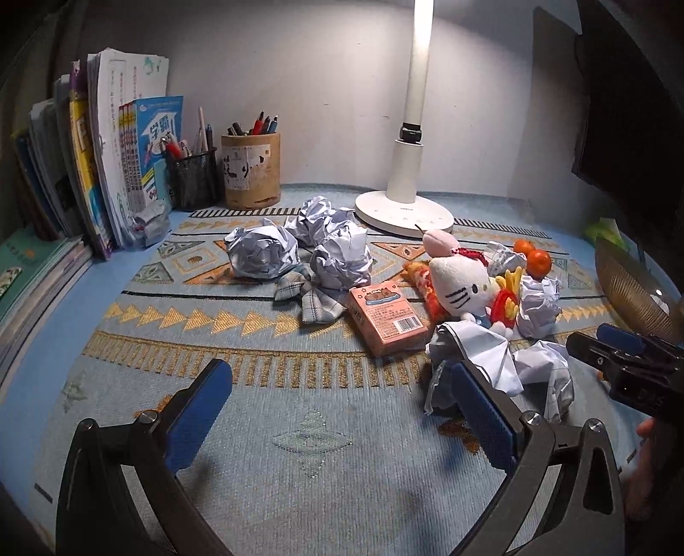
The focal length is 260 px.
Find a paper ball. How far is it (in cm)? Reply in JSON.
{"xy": [475, 347], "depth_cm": 12.9}
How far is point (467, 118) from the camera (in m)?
0.38
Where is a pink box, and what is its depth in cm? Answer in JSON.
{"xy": [387, 319], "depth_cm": 19.0}
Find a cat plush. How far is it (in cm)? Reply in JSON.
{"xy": [460, 285], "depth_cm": 17.5}
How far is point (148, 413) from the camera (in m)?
0.06
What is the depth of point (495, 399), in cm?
7.4
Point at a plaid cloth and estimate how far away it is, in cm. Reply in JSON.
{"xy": [310, 297], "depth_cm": 21.1}
